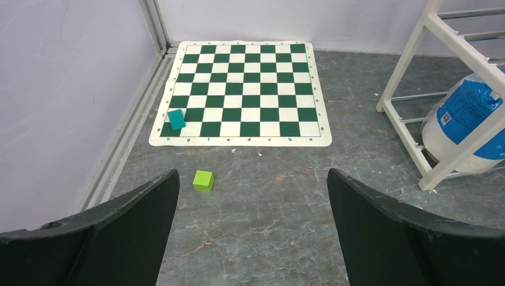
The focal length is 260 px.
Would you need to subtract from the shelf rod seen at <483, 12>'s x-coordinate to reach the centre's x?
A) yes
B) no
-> A)
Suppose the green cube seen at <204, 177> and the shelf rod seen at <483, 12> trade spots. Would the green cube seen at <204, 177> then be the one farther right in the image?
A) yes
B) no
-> A)
